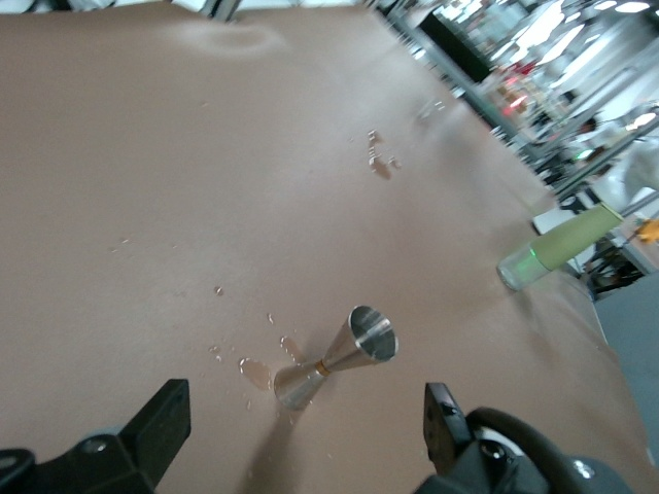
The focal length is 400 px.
Operator: Would a 100 mm advance of the TCP along its approach vector fall short of the shiny metal cone-shaped measuring cup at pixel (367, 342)? Reply YES or NO.
Robot: YES
Operator: Before grasping the shiny metal cone-shaped measuring cup, should you move the gripper right? Reply YES or NO.
Robot: YES
